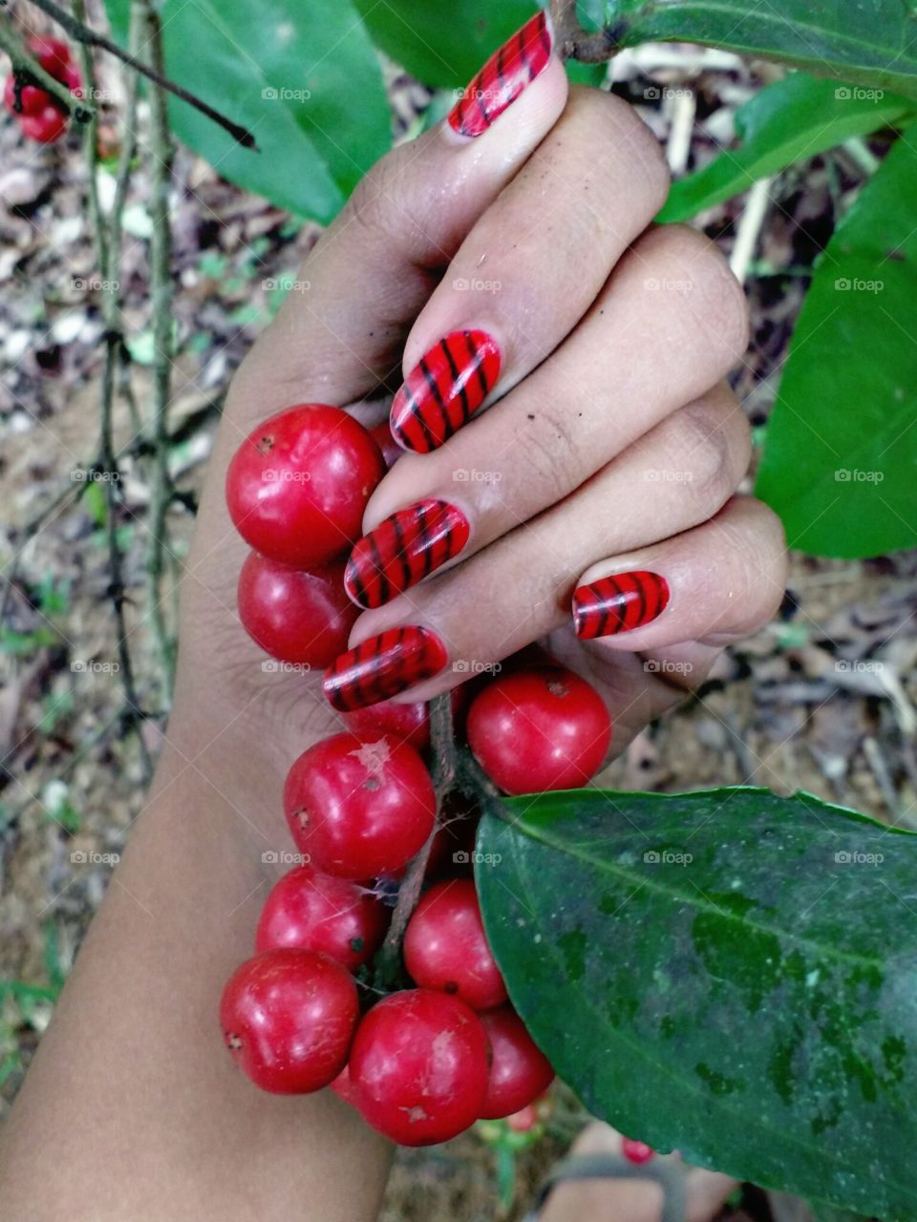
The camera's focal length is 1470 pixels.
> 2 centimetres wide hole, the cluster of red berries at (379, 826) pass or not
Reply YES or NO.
NO.
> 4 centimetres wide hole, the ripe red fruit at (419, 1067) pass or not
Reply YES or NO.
YES.
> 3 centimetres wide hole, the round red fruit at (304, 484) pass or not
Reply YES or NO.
YES.
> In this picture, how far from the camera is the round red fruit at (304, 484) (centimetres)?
Approx. 17 centimetres.
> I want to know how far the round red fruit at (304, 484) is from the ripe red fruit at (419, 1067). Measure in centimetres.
Approx. 7 centimetres.
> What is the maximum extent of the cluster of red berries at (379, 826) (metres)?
Approx. 0.09 metres.
